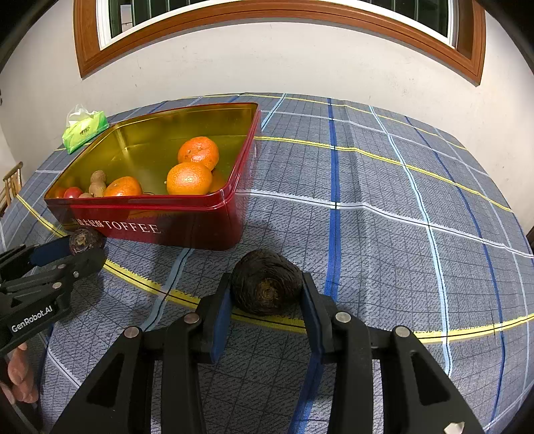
(1) check: width of the dark round fruit at column 266, row 282 < 60mm?
Solution: Yes
(2) Say the depth of the dark round fruit at column 266, row 282.
Solution: 102mm
